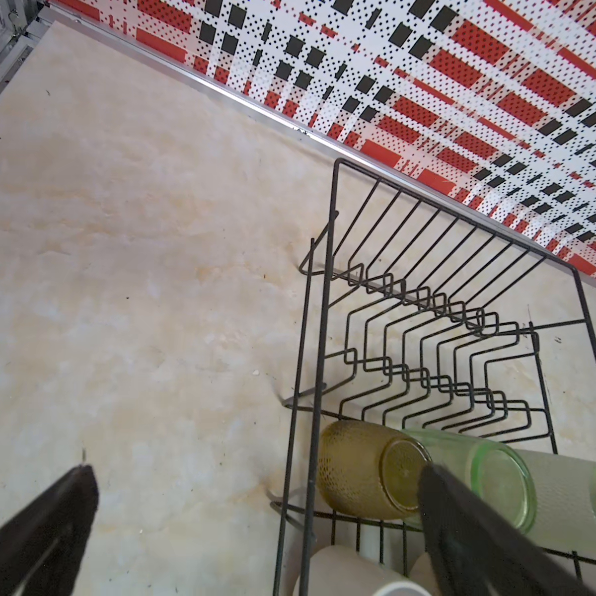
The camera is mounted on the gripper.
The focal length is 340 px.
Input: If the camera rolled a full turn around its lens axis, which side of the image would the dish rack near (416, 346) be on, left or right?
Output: Right
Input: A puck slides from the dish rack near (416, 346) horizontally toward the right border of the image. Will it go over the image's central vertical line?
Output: No
